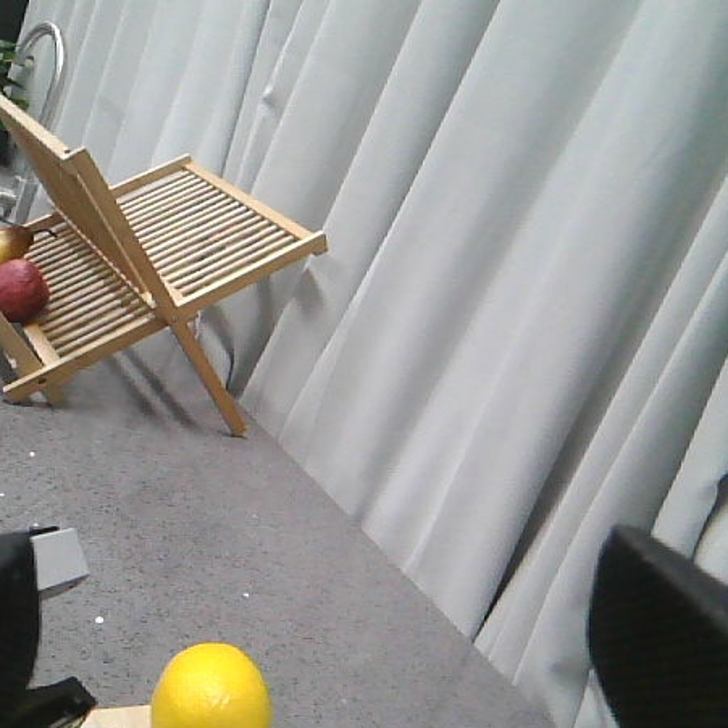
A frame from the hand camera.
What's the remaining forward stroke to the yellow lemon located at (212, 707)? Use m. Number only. 0.225
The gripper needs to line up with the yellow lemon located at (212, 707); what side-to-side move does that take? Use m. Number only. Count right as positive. -0.057
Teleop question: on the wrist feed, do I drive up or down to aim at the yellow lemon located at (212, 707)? down
